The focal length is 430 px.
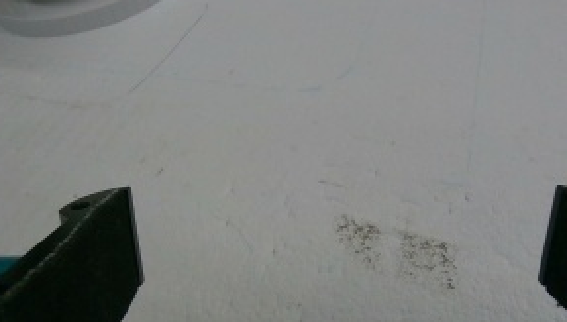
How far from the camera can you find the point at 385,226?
7.08 inches

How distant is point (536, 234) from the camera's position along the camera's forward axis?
168 mm

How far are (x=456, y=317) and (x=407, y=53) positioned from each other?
0.550 feet

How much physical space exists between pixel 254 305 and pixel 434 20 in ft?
0.732

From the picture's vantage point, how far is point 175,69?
0.937ft

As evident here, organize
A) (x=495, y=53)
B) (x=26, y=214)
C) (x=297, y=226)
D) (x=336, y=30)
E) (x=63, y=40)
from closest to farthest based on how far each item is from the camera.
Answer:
(x=297, y=226), (x=26, y=214), (x=495, y=53), (x=336, y=30), (x=63, y=40)

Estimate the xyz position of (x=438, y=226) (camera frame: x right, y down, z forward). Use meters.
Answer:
(0.065, 0.028, 0.176)

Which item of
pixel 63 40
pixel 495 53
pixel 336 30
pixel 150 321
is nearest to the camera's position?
pixel 150 321

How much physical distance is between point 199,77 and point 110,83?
0.060 metres

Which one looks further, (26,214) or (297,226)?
(26,214)

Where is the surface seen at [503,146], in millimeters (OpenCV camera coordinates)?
(106, -7, 202)

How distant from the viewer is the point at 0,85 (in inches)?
11.91

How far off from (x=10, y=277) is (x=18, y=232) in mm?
171

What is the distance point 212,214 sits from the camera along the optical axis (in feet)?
0.648

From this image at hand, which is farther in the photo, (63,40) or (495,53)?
(63,40)

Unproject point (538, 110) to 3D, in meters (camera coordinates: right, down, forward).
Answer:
(0.130, -0.026, 0.215)

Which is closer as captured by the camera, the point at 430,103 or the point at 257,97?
the point at 430,103

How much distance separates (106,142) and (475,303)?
20.4 cm

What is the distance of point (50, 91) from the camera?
0.948 feet

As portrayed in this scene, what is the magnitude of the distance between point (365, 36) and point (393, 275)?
0.572ft

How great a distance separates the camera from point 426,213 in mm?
182

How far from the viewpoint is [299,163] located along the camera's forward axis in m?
0.212

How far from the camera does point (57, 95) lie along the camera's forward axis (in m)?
0.284
